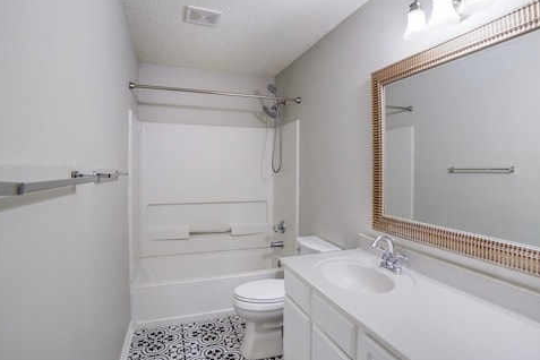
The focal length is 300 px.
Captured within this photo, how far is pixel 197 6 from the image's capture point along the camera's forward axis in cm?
201

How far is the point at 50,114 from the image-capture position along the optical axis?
0.89m

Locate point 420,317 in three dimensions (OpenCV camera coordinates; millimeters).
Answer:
(535, 485, 1008)

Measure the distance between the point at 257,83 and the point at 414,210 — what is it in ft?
8.24

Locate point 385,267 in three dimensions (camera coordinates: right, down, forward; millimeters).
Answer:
(609, 458, 1509)

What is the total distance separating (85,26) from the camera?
1204 millimetres

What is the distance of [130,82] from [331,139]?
65.9 inches

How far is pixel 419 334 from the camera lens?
0.90 metres

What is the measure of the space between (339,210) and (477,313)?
123cm

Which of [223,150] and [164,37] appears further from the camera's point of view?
[223,150]

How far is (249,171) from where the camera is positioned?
3481 mm

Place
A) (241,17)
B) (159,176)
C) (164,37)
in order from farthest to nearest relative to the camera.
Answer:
1. (159,176)
2. (164,37)
3. (241,17)

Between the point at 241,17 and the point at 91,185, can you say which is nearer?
the point at 91,185

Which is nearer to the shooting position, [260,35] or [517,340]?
[517,340]

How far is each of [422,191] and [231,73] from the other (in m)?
2.58

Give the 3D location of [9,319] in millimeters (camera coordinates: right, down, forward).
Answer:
(-533, 289, 689)

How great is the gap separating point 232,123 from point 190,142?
0.50m

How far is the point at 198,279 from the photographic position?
2656 millimetres

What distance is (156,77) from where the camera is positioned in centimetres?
317

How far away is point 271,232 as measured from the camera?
3.55m

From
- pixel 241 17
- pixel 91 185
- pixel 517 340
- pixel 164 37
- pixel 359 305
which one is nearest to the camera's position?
pixel 517 340

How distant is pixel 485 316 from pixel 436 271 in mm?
344

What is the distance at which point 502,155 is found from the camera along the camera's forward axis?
1.07m
